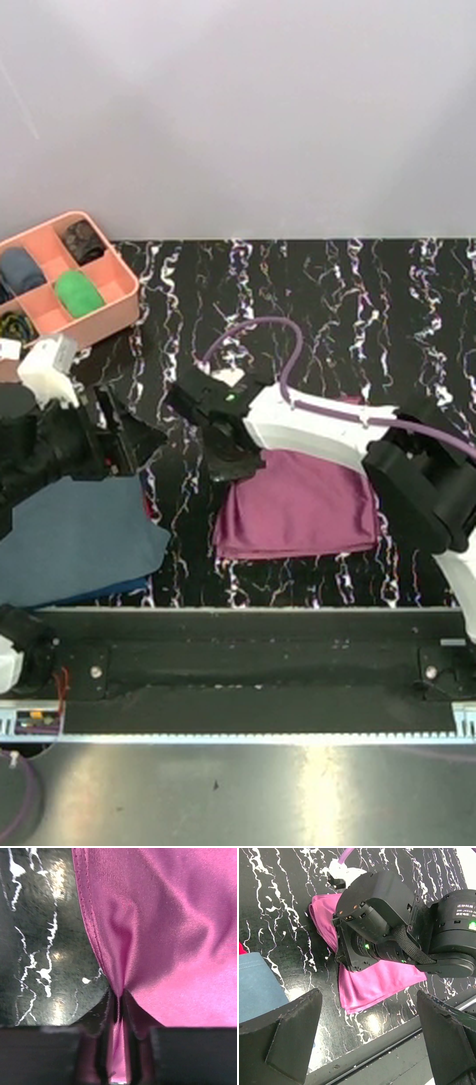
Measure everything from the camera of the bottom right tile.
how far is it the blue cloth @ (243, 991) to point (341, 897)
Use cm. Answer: It's about 18.9 centimeters.
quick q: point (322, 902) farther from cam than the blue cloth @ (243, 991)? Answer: yes
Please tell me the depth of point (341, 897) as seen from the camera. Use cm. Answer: That's 20.8 centimeters.
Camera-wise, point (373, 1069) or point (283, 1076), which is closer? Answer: Should be point (283, 1076).
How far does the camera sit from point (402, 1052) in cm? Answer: That's 44.6 centimeters.
